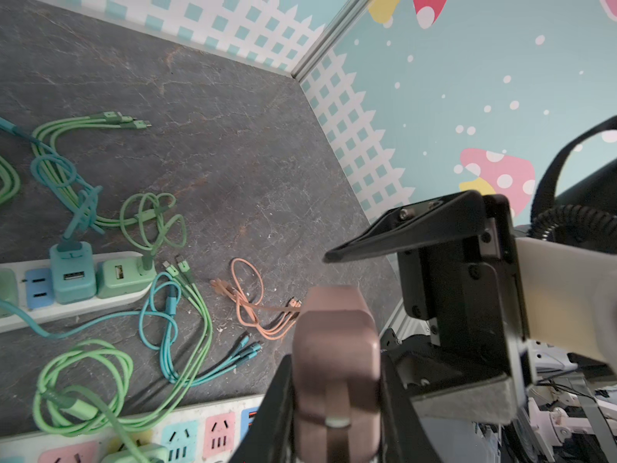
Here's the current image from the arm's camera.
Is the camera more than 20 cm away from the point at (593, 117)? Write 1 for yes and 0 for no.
1
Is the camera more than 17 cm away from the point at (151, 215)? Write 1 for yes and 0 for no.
1
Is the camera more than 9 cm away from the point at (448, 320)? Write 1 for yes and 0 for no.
1
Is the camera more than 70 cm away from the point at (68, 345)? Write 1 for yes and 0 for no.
0
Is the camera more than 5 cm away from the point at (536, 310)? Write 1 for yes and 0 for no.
1
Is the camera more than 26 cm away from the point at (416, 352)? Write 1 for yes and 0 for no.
0
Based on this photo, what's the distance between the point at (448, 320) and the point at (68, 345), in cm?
35.2
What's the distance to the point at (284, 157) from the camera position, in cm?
61.9
